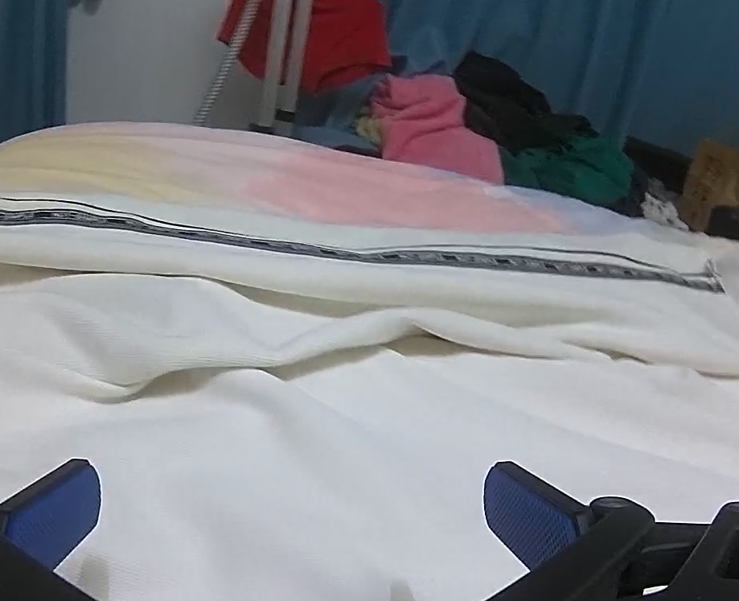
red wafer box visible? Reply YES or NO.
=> NO
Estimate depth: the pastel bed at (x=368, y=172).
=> About 64.9 cm
